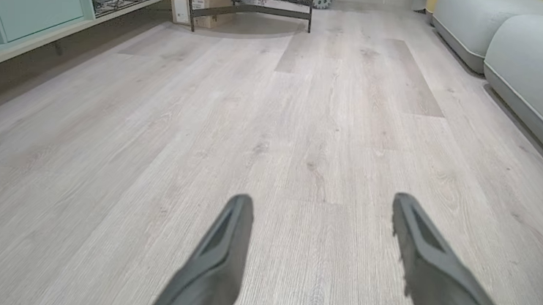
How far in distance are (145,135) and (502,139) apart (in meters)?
1.213

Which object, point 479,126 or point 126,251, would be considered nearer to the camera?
point 126,251

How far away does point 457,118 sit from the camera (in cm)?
132.7

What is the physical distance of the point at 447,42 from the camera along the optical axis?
2204 mm

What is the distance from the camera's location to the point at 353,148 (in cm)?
111.5

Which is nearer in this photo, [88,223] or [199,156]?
[88,223]

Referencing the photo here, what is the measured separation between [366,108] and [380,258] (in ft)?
2.535

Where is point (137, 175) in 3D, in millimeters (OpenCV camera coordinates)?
(-341, 60, 985)

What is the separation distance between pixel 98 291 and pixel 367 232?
538 millimetres

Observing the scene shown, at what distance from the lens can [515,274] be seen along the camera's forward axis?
678 millimetres

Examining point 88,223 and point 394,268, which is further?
point 88,223

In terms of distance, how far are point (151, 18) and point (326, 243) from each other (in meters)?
2.124

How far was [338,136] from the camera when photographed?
117.9 centimetres

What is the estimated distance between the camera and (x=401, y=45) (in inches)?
87.55

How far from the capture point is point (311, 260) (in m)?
0.733

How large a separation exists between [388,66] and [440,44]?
2.351ft

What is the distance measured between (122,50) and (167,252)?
1.385 m

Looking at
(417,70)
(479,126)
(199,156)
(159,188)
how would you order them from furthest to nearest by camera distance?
(417,70) → (479,126) → (199,156) → (159,188)

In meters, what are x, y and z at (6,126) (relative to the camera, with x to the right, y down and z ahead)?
(-0.799, -0.077, 1.206)

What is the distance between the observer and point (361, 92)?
151.9cm

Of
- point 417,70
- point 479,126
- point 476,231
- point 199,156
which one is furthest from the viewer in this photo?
point 417,70

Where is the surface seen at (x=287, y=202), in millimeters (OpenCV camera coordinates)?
(39, 123, 891)

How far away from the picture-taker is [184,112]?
1303 mm
